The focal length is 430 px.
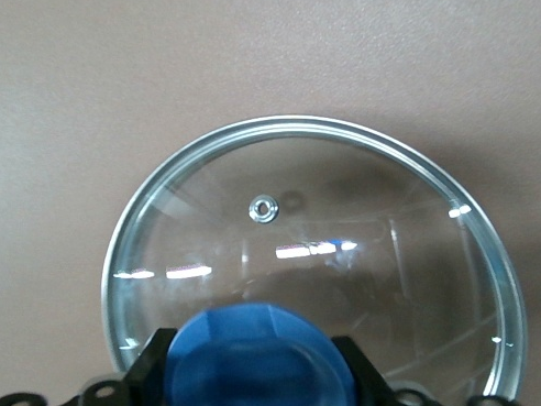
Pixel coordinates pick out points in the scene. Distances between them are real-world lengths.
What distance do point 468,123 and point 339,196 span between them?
0.201ft

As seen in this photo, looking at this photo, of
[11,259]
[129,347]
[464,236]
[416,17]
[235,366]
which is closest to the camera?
[235,366]

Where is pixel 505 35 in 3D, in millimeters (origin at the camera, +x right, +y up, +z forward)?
(90, 64, 157)

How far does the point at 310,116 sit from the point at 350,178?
0.110ft

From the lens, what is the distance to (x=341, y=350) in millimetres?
141

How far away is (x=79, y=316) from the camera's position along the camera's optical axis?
234mm

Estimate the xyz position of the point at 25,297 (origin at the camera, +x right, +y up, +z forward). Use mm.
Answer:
(-134, -52, 238)

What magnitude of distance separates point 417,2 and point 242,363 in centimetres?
14.4

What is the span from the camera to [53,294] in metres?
0.234

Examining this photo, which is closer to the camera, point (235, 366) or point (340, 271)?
point (235, 366)

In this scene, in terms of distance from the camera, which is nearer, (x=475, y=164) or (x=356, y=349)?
(x=356, y=349)

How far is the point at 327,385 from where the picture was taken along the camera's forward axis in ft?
0.423

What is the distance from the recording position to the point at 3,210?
0.746ft

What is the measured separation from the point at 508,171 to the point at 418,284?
0.062 metres

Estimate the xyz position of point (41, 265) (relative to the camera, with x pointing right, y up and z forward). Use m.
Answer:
(-0.122, -0.033, 0.230)

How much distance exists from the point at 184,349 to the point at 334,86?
11.5cm

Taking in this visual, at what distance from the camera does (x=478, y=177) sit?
170 mm

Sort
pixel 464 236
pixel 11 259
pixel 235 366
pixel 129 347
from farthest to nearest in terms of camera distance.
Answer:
pixel 11 259
pixel 129 347
pixel 464 236
pixel 235 366

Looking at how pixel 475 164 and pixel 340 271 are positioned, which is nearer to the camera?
pixel 475 164

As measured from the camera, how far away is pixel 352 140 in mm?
176

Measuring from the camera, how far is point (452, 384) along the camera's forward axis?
7.55 inches

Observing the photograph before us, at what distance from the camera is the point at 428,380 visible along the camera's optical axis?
7.73 inches

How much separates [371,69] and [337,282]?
3.76 inches
